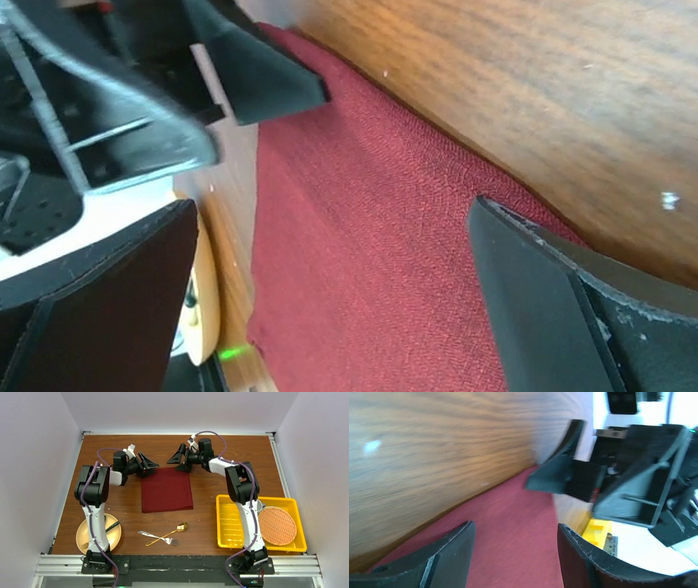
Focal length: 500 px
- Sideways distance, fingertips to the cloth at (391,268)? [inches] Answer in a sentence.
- The lateral shift required before the jaws line up with the cloth at (391,268) is 0.9 inches to the right.
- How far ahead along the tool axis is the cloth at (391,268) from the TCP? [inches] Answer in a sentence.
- The gripper's remaining advance to be level with the cloth at (391,268) is 0.4 inches.
